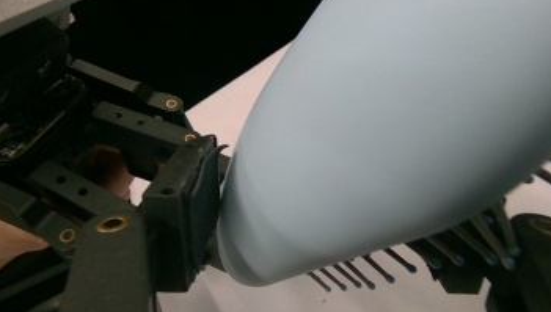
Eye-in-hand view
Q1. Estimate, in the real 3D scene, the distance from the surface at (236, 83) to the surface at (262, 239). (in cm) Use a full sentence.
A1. The 3D distance between the surface at (236, 83) and the surface at (262, 239) comes to 42.3cm.

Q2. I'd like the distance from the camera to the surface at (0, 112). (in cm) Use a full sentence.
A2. Along the camera's viewing axis, the surface at (0, 112) is 12.2cm out.

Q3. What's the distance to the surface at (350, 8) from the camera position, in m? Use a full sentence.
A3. The distance from the camera to the surface at (350, 8) is 0.052m.

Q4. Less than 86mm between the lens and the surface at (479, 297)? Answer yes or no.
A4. no

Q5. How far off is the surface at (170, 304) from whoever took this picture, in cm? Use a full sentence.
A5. In this image, the depth of the surface at (170, 304) is roughly 22.8cm.

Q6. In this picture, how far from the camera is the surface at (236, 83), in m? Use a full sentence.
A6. The estimated depth of the surface at (236, 83) from the camera is 0.495m.

